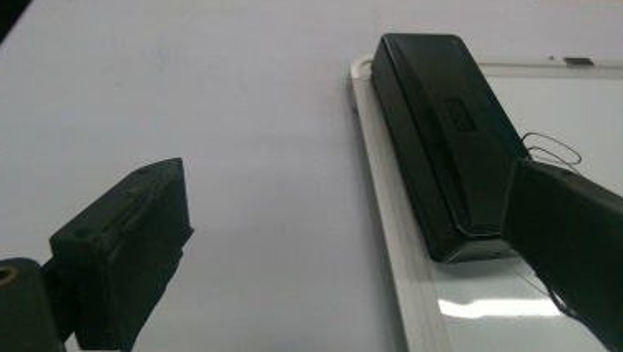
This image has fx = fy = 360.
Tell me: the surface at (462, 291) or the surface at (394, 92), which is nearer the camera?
surface at (462, 291)
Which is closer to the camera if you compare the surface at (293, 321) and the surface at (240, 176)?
surface at (293, 321)
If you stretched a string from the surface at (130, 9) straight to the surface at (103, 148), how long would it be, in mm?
131
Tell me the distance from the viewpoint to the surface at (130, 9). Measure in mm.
257
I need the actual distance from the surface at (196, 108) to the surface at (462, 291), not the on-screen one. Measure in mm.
167
